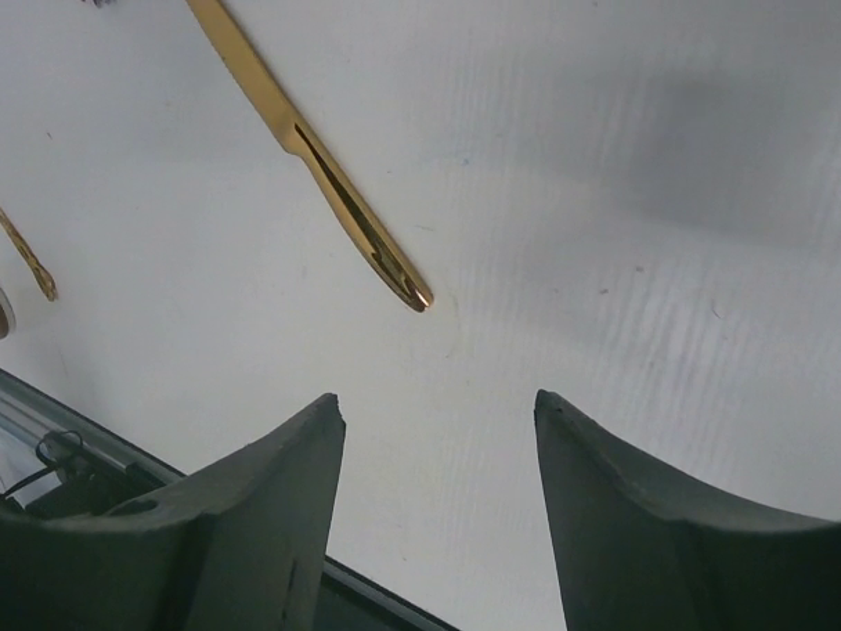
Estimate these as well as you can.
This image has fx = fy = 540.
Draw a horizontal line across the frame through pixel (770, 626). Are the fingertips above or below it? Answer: Above.
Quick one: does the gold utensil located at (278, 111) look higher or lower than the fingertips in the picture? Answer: Higher.
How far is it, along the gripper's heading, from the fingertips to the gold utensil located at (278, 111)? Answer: 16.3 cm.
